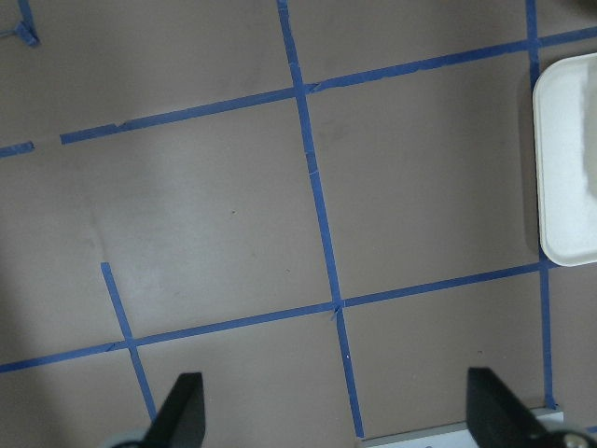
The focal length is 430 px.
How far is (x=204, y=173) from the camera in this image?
17.96 inches

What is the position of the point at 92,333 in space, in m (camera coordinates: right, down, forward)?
(-0.245, 0.131, 0.500)

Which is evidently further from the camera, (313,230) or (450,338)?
(450,338)

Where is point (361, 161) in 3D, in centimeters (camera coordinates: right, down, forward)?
(6.1, -6.3, 45.7)

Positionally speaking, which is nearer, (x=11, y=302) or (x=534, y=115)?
(x=534, y=115)

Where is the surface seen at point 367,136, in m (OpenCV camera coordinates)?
(0.067, -0.088, 0.450)

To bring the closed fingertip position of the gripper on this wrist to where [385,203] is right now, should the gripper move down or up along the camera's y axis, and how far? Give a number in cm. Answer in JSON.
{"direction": "up", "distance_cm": 7.9}

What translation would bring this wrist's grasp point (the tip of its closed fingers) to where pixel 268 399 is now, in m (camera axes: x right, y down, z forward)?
(-0.055, 0.159, 0.368)

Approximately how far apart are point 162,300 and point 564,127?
47.5 cm

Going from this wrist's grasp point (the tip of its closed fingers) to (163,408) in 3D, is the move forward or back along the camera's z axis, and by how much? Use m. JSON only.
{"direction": "back", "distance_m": 0.039}

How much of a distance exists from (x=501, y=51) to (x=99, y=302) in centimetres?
50.9

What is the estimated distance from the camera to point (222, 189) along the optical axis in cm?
46.1

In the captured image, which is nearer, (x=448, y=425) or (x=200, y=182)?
(x=200, y=182)

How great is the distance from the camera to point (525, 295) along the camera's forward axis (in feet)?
1.64

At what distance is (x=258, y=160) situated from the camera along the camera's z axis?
454 millimetres

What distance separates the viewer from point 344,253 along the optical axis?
482 mm

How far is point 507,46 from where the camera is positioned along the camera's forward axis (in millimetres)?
431

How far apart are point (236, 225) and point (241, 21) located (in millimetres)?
207

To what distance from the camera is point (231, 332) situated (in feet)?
1.65

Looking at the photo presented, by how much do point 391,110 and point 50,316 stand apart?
444 mm

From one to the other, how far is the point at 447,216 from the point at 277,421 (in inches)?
12.75

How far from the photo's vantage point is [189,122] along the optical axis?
443 millimetres

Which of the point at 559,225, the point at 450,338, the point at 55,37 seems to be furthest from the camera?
the point at 450,338

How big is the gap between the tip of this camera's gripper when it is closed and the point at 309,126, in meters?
0.33

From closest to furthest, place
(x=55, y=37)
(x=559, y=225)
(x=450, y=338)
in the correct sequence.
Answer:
(x=55, y=37) < (x=559, y=225) < (x=450, y=338)

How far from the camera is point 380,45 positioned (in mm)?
428

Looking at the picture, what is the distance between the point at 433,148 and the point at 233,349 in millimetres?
321
